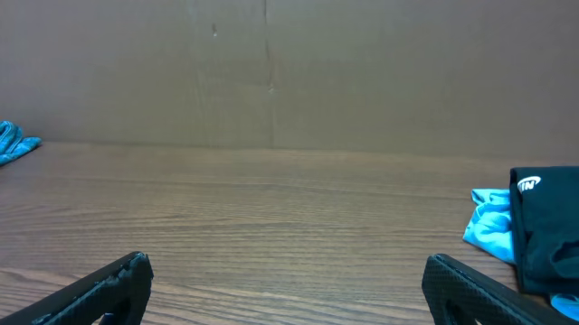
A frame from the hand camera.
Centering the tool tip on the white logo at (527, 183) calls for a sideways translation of 29 centimetres right.
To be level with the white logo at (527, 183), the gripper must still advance 24 centimetres.
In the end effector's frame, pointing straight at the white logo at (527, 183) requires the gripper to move down.
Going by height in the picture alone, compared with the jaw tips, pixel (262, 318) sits lower.
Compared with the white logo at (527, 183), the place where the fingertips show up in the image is lower.
